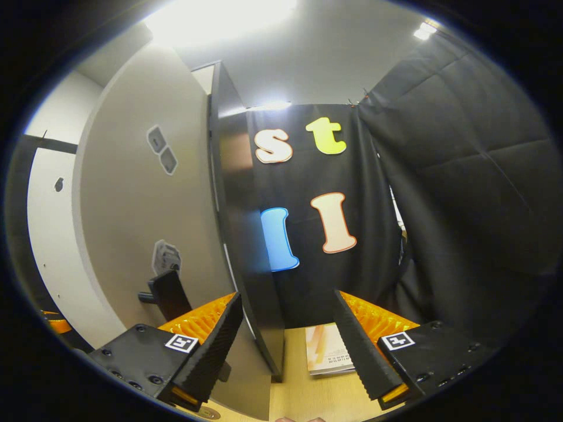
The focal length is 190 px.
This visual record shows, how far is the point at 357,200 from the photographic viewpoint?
85.5 cm

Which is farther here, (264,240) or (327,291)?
(327,291)

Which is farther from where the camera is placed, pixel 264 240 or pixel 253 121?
pixel 253 121

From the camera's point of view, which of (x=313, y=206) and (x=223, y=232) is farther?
(x=313, y=206)

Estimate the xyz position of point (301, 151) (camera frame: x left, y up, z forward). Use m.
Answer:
(-0.098, 0.342, 0.892)

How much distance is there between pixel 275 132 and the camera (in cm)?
90.9

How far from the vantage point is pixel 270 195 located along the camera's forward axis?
2.777 feet

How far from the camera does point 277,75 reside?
88.8cm

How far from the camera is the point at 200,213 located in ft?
0.796

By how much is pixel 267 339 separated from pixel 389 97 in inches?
43.36

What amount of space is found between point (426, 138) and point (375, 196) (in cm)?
43.0

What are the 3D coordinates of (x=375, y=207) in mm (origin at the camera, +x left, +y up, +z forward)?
(-461, 20, 835)

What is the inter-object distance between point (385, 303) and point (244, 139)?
3.592ft

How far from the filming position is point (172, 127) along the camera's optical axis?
185 millimetres

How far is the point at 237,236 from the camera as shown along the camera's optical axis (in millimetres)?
321

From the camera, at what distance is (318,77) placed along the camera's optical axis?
0.911m

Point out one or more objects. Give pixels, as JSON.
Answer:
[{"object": "book", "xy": [325, 356]}]

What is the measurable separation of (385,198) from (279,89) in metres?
0.993
